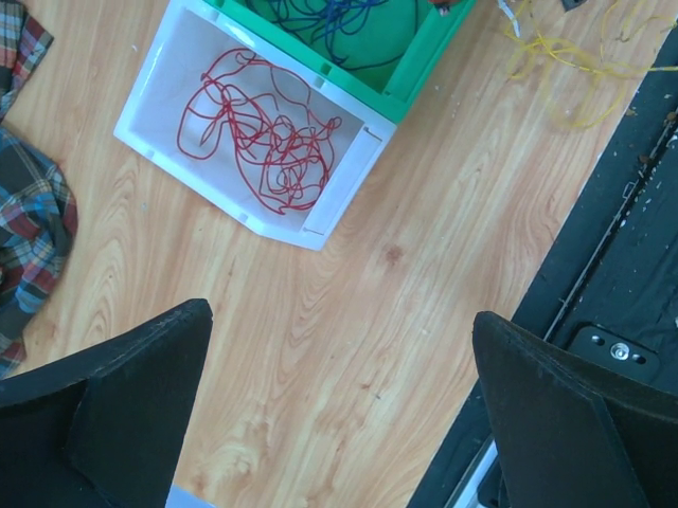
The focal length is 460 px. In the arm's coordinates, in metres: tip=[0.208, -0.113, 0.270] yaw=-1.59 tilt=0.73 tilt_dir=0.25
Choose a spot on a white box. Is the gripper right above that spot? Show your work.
White box: at (197, 34)
Going straight down, the gripper lands at: (411, 231)
Error right in the picture ≈ -0.161 m
Error up in the picture ≈ 0.149 m
Picture right, in the arm's axes = (cos(yaw), sin(yaw)) = (cos(-1.59), sin(-1.59)) = (-0.019, -1.000)
Picture up, in the arm's axes = (-sin(yaw), cos(yaw)) = (1.000, -0.019)
Move = error right × picture right + error up × picture up = -0.161 × (-0.019, -1.000) + 0.149 × (1.000, -0.019) = (0.152, 0.158) m
Target = tip + move = (0.208, -0.113) + (0.152, 0.158) = (0.360, 0.045) m
Length of the move = √(0.152² + 0.158²) = 0.219 m
Lined up (within 0.02 m)? 0.219 ≥ 0.02, so no
